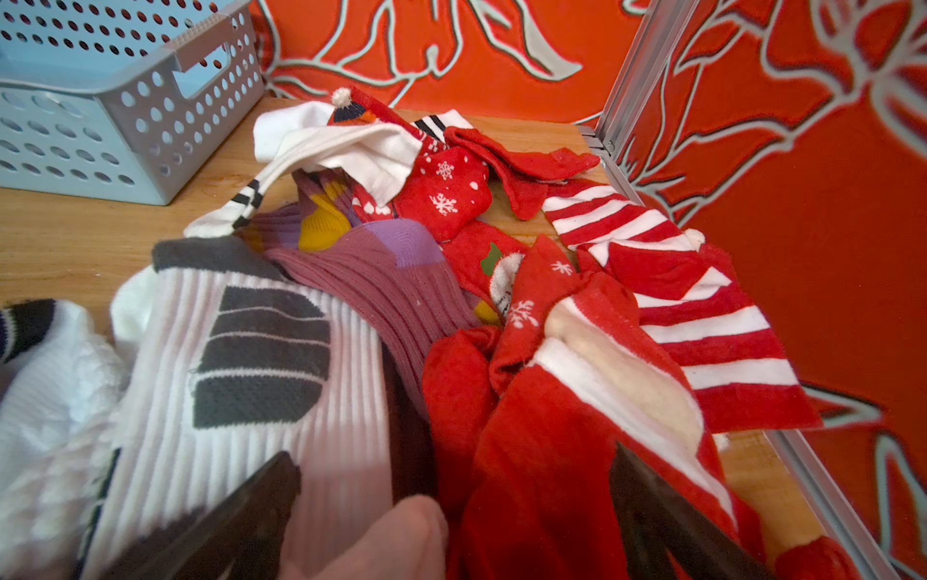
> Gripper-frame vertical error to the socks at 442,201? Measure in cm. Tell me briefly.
Approximately 3.3cm up.
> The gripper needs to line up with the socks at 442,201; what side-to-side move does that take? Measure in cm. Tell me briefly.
Probably 1.0cm left.
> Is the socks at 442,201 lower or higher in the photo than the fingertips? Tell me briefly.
The socks at 442,201 is higher in the photo.
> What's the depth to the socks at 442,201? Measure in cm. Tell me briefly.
I'd say 23.0cm.
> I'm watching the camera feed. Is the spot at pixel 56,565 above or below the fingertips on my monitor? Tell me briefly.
In the shot, the spot at pixel 56,565 is below the fingertips.
